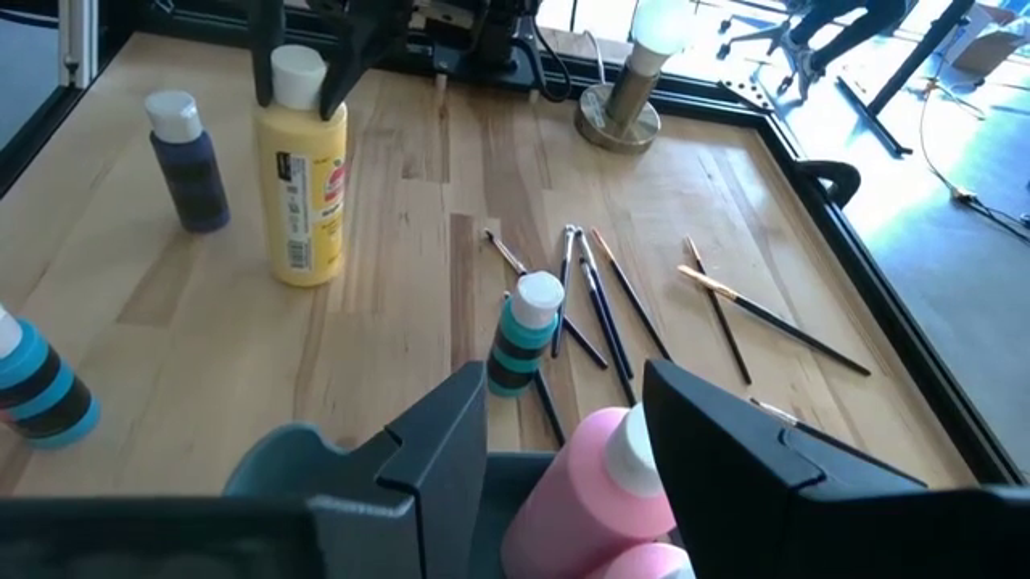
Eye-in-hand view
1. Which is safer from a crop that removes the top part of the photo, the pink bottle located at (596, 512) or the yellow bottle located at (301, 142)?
the pink bottle
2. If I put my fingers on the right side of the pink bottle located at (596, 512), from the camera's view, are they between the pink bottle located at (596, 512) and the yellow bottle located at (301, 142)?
no
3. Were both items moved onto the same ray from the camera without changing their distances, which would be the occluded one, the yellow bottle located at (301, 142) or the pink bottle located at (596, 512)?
the yellow bottle
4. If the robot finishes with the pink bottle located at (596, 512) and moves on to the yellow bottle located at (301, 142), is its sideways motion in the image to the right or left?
left
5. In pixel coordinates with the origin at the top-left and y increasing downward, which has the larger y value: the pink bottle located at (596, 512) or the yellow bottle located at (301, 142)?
the pink bottle
